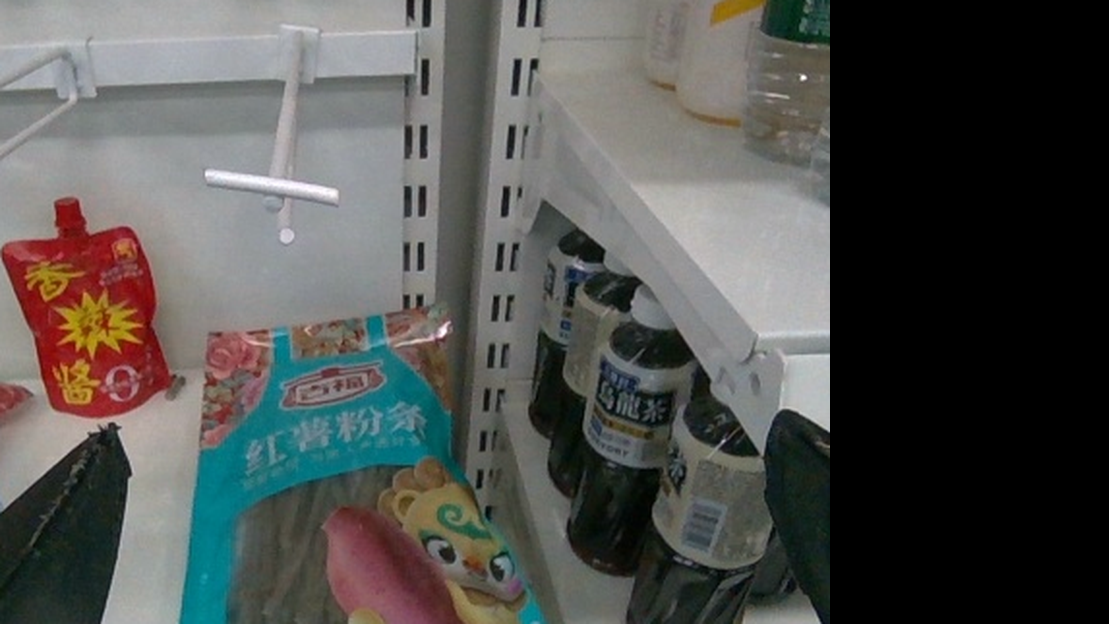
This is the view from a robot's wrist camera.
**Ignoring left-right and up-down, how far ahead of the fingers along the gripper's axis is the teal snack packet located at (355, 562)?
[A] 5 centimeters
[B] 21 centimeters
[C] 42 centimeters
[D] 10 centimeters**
B

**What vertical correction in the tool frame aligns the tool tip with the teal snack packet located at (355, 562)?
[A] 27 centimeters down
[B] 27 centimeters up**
A

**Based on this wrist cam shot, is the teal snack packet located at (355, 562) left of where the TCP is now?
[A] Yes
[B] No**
A

